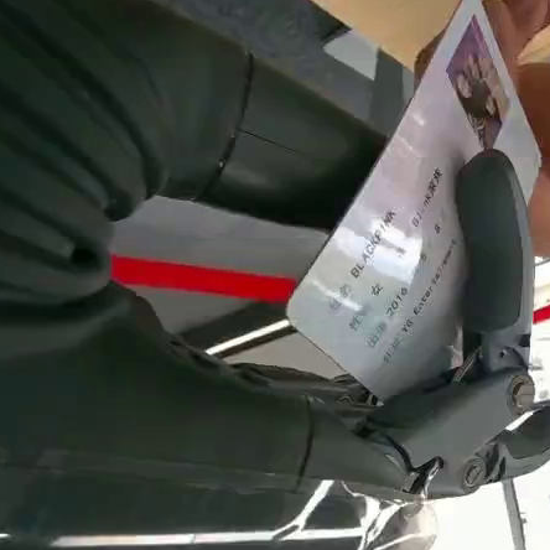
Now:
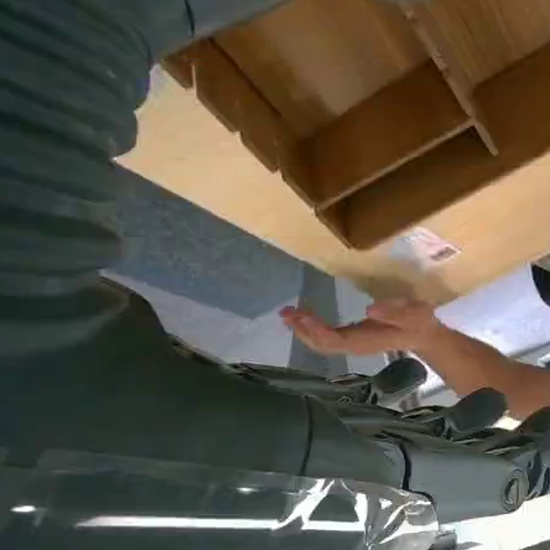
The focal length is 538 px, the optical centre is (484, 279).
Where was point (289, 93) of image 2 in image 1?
out of view
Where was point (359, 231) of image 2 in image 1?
out of view
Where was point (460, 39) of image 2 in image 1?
out of view
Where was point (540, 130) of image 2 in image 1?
out of view
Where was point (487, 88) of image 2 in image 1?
out of view
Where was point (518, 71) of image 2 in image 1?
out of view
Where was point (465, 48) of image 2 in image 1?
out of view
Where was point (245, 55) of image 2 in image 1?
out of view
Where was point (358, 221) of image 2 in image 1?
out of view
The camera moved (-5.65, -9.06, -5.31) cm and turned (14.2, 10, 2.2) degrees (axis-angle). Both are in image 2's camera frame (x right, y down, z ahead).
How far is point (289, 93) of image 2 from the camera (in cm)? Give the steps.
Match in image 1: out of view, so can't triangulate
Depth ≈ 28.7 cm
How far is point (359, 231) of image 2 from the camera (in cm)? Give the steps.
Match in image 1: out of view, so can't triangulate
Depth ≈ 29.8 cm
